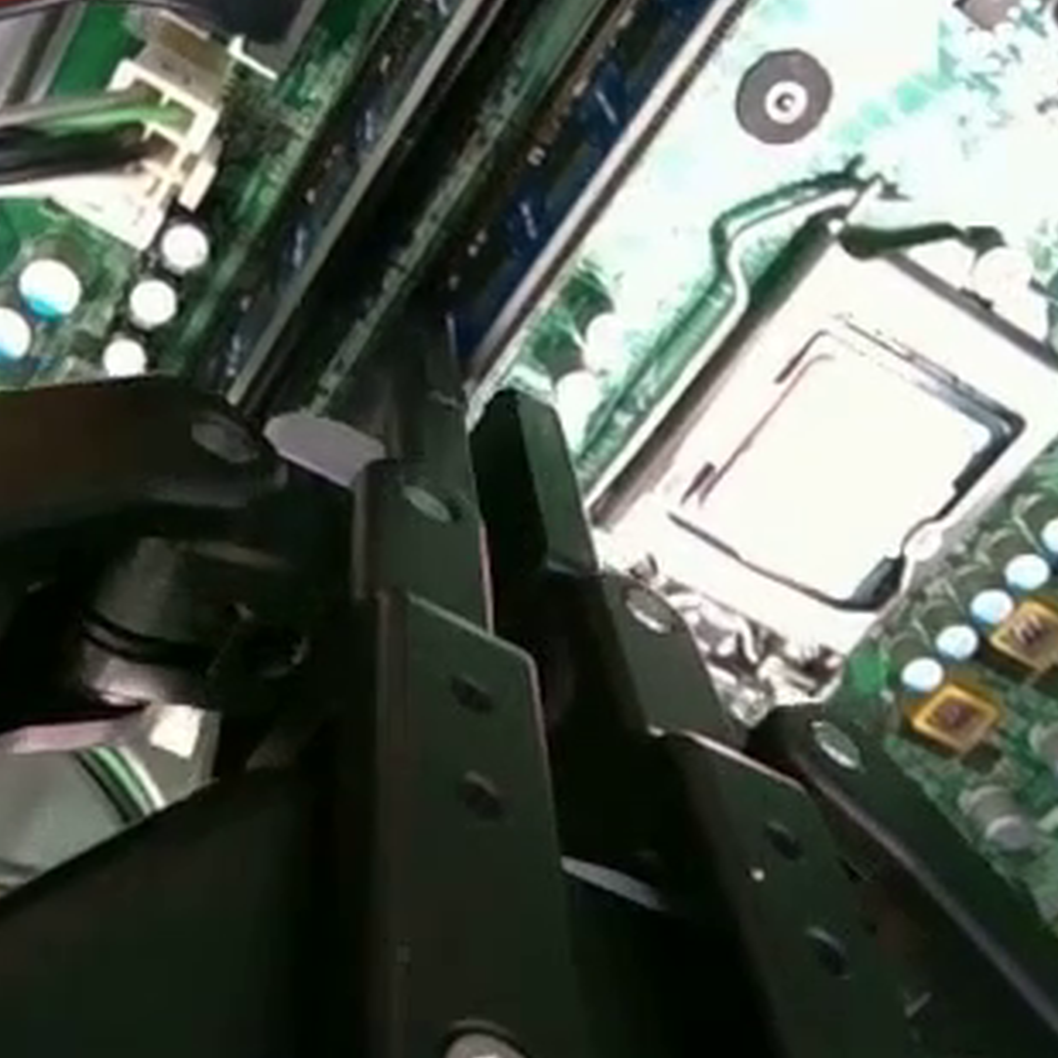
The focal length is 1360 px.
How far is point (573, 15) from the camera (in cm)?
15.8
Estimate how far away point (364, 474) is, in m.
0.129
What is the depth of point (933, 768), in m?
0.226
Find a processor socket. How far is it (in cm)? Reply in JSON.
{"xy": [837, 439], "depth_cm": 18.7}
